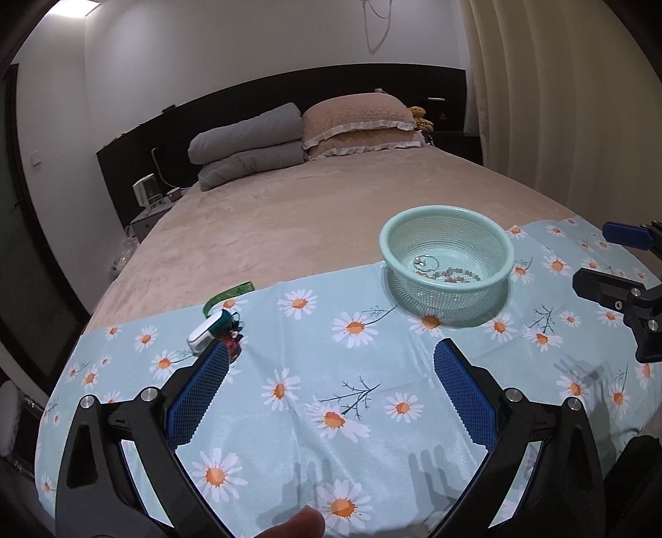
1. How much distance separates the camera from the small red ornament near 233,342?
33.8 cm
2. How much distance separates the camera from the daisy cloth near 372,414?
23.7 cm
3. How much distance separates the camera from the point at 341,273?
42.7 cm
4. How much distance separates the camera from the point at 471,380?
7.3 cm
5. How much distance separates the camera from the point at 179,225?
81.7 cm
6. How much distance separates the camera from the point at 312,144?
127.1 cm
